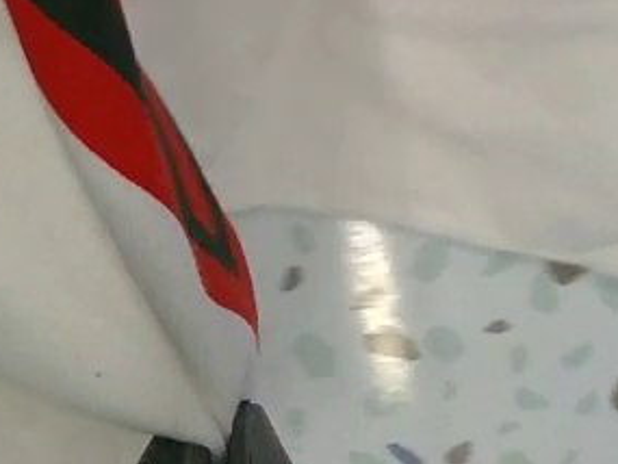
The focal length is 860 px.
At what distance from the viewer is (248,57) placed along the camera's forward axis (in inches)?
11.41

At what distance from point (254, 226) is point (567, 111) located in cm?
11.2

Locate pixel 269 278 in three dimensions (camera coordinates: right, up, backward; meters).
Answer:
(-0.014, -0.017, -0.304)

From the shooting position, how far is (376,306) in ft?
1.02

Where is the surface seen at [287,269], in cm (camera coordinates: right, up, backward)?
(-0.8, -1.4, -30.5)

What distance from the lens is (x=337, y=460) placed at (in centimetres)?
32.0

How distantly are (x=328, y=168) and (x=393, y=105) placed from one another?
30 millimetres

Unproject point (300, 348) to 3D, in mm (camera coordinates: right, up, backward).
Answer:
(-4, -43, -311)

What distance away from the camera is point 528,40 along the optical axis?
0.971 ft

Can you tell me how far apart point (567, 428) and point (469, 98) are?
12.9cm

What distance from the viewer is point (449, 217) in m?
0.31

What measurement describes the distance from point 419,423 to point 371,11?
148 millimetres

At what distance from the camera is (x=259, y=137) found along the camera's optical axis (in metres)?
0.29

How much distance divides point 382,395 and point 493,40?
0.425 feet

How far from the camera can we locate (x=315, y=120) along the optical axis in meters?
0.29

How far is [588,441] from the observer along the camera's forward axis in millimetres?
326

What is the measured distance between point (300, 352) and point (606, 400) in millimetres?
116

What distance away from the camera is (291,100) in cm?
29.4
